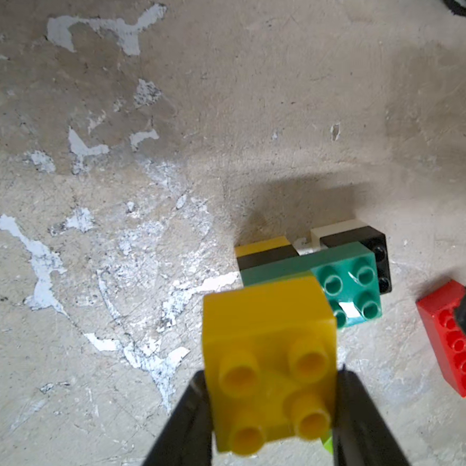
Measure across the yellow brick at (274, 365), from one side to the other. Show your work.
Actual size: about 3.1 cm
Opposite edges: (205, 377), (335, 355)
Size in pixels = sqrt((335 - 205)^2 + (377 - 355)^2) = 132 px
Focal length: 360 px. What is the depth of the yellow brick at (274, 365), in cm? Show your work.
Depth = focal length * actual size / size in pixels = 360 * 3.1 / 132 = 8.5 cm
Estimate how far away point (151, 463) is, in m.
0.065
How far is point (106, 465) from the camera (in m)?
0.215
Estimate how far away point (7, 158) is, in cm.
18.5
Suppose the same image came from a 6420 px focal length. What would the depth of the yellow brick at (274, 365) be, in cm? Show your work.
Depth = focal length * actual size / size in pixels = 6420 * 3.1 / 132 = 150.8 cm
